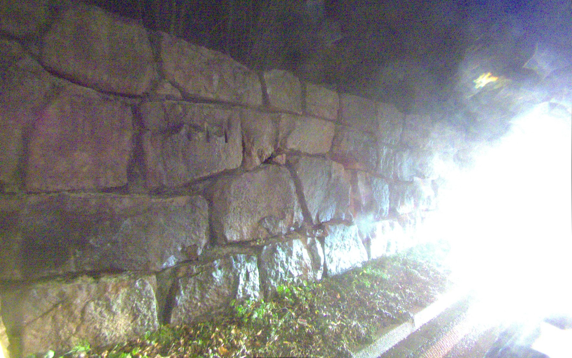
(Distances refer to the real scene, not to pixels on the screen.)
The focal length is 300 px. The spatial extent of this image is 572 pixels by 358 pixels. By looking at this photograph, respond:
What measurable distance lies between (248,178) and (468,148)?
22.1 ft

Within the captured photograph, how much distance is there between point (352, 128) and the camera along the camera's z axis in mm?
4206

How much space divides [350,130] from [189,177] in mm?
2423

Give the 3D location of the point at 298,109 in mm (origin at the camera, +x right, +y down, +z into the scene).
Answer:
(189, -753, 3519)

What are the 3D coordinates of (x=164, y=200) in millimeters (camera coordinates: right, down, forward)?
(-951, 195, 2389)

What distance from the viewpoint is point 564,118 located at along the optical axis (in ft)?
138

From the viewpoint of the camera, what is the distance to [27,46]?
1916mm

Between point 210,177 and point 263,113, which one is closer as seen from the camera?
point 210,177

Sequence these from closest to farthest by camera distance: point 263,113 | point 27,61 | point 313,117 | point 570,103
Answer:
point 27,61
point 263,113
point 313,117
point 570,103

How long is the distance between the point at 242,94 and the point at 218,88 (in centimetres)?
27

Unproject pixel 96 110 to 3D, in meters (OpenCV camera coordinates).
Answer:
(-1.33, -0.45, 2.13)

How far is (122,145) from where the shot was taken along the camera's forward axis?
2240 millimetres

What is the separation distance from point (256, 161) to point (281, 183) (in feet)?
1.17

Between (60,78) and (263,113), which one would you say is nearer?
(60,78)

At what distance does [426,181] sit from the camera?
5706mm

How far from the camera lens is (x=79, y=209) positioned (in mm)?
2005

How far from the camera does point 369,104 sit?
4.54 m

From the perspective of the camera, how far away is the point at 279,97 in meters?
3.29

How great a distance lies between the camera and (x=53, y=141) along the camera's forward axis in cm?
198

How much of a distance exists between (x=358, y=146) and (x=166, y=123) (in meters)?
2.65

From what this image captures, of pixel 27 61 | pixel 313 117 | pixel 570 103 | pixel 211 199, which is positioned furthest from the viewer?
pixel 570 103

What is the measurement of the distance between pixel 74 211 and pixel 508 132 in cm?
3244

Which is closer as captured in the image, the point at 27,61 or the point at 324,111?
the point at 27,61
